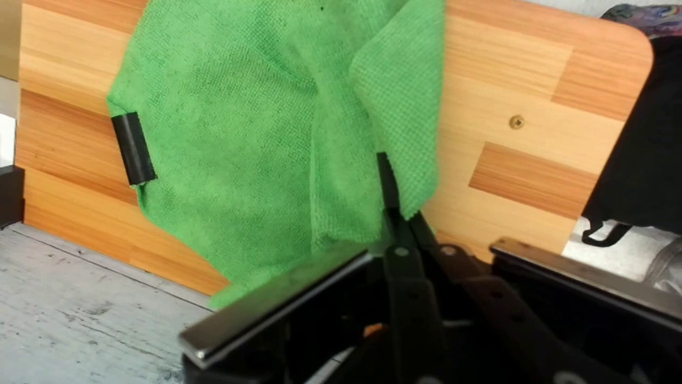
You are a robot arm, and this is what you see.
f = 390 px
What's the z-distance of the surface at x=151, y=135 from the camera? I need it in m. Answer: Looks like 0.271m.
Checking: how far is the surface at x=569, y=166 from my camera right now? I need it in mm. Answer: 224mm or so.
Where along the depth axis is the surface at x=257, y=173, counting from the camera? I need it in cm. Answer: 26.2cm from the camera.
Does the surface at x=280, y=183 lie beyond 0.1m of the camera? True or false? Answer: True.
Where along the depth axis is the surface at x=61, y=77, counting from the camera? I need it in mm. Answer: Its depth is about 282mm.
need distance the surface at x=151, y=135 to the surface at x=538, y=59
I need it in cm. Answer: It comes to 24.9cm.
